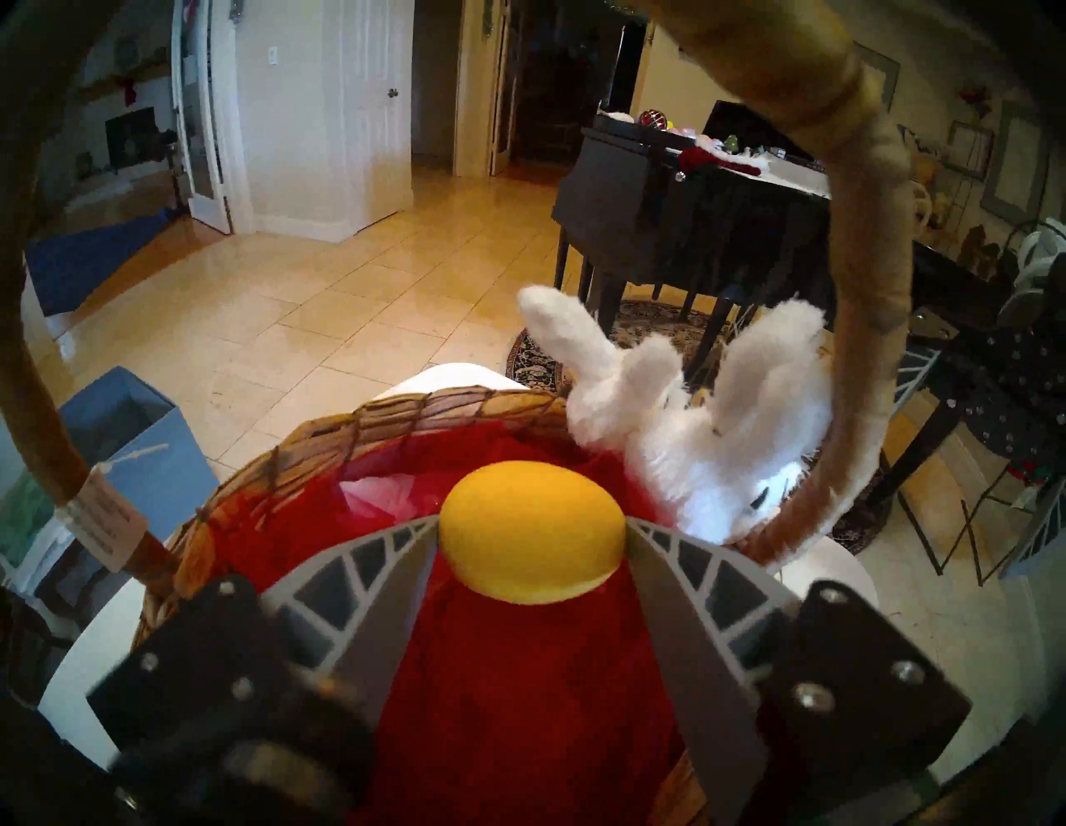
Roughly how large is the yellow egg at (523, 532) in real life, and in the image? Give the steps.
True size ≈ 5.1 cm
Opposite edges: (439, 529), (624, 536)
Size in pixels = sqrt((624 - 439)^2 + (536 - 529)^2) = 185 px
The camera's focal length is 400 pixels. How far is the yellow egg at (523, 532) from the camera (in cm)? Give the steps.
Distance from the camera = focal length * true size / size in pixels = 400 * 5.1 / 185 = 11.0 cm
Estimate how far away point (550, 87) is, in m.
3.80
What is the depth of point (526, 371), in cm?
168.6
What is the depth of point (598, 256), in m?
1.23
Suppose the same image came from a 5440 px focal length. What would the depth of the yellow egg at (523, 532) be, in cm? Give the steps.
Distance from the camera = focal length * true size / size in pixels = 5440 * 5.1 / 185 = 150.0 cm
